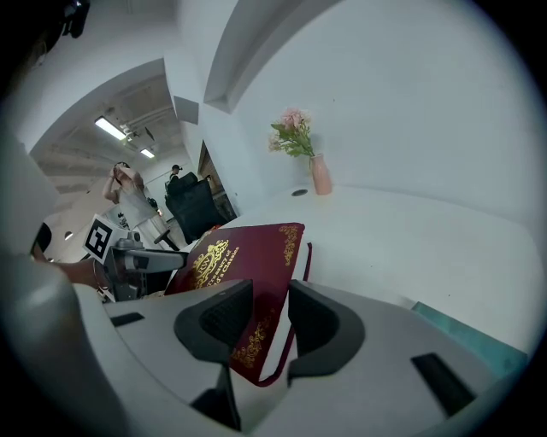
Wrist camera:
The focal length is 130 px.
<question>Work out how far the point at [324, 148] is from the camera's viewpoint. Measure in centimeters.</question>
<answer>approx. 42.6 cm</answer>
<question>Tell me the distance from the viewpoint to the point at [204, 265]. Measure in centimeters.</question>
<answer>approx. 17.1 cm</answer>
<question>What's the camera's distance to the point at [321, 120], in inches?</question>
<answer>approx. 14.5 in</answer>
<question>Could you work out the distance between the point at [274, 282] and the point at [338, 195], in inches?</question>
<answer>approx. 14.8 in</answer>
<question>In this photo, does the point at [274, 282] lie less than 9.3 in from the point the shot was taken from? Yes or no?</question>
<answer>yes</answer>
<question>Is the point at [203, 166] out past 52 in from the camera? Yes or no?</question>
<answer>yes</answer>
